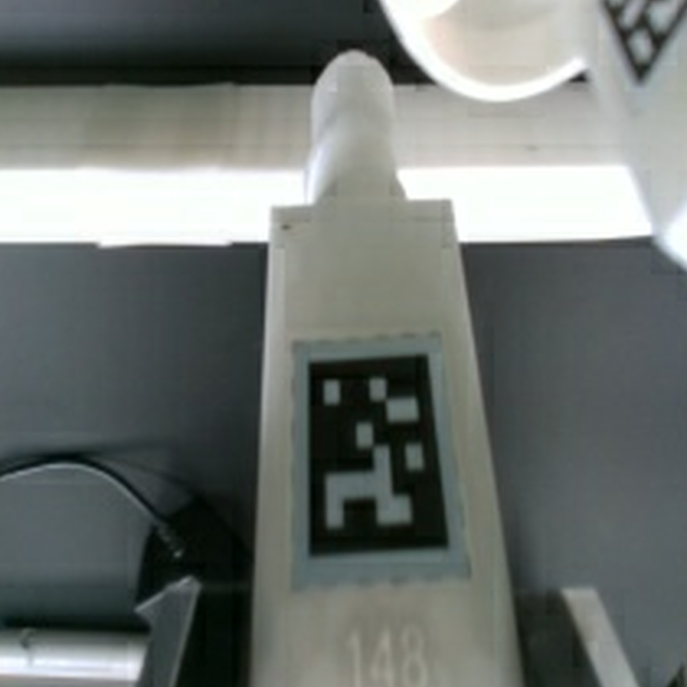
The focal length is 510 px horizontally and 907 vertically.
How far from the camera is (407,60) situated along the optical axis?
0.200 meters

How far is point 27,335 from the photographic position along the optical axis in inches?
10.44

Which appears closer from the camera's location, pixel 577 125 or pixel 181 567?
pixel 577 125

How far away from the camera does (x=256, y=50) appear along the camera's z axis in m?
0.199

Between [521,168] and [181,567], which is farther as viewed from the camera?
[181,567]

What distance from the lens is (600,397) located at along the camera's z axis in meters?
0.288

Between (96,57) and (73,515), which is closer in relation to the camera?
(96,57)

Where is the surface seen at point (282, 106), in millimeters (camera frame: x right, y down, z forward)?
(-23, -51, 198)

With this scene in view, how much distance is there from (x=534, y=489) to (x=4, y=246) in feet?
0.990

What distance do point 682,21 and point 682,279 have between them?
0.536 feet

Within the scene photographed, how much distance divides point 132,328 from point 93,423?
57 millimetres

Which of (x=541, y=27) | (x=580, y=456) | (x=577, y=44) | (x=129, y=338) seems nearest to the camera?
(x=577, y=44)

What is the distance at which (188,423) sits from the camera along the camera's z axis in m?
0.298

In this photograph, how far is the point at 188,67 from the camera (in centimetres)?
20.2

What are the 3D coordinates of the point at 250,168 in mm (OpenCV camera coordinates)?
(-33, -35, 185)

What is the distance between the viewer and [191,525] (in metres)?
0.327

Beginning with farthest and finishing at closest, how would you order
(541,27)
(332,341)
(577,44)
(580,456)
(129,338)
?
(580,456) → (129,338) → (541,27) → (577,44) → (332,341)

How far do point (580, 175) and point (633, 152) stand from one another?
65 millimetres

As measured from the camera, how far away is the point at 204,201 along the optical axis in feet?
0.625

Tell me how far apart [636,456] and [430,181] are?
7.98 inches

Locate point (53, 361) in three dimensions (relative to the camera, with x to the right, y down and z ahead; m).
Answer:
(-0.153, 0.005, 0.274)

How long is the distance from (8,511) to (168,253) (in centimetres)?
18.5

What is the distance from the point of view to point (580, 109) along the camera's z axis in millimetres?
194
